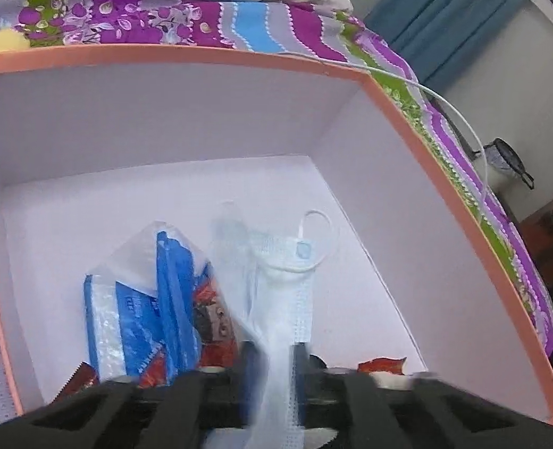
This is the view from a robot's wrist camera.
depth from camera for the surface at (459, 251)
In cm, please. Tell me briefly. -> About 29.3 centimeters.
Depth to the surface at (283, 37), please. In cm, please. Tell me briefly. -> It's about 54.9 centimeters away.
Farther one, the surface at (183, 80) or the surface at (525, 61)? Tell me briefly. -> The surface at (525, 61) sits farther back.
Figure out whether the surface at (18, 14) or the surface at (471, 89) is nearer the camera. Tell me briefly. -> That would be the surface at (18, 14).
